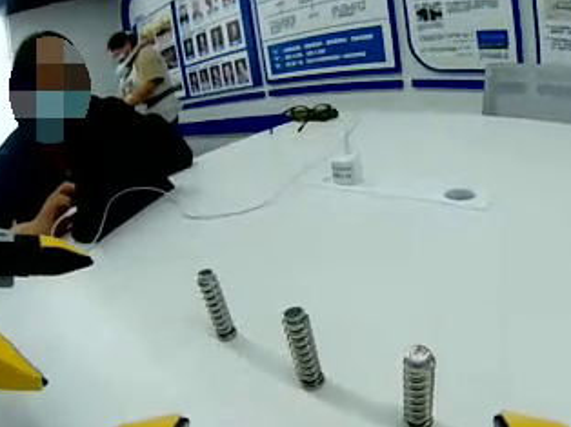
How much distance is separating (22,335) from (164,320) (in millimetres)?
196

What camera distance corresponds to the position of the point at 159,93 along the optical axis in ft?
8.023

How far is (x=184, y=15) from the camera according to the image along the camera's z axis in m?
3.350

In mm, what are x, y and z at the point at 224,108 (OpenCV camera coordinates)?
(-591, -992, 3494)

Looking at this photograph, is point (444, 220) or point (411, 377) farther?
point (444, 220)

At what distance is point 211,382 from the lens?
0.246 meters

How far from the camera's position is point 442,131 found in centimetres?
78.3

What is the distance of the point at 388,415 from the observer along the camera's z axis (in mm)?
191

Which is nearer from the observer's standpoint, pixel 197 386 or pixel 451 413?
pixel 451 413

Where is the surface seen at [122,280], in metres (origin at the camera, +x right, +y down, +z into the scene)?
(-0.194, 0.075, 0.419)

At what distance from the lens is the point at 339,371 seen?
0.233 meters

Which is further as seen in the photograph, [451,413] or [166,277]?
[166,277]

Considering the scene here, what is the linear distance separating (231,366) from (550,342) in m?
0.226

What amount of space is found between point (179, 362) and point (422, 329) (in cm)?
18.5

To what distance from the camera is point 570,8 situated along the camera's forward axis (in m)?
1.328

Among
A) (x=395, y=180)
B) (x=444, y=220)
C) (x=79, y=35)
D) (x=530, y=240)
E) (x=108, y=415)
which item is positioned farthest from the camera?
(x=79, y=35)

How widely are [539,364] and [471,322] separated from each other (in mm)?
62

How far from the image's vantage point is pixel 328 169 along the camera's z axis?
65.1cm

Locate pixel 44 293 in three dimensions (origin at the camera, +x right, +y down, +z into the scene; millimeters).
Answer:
(-325, 97, 429)

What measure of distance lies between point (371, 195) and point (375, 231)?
0.374ft

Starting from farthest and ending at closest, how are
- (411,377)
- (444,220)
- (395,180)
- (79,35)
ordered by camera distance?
(79,35) > (395,180) > (444,220) > (411,377)

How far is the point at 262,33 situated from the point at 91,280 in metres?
2.824

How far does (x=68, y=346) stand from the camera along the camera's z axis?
1.028 ft
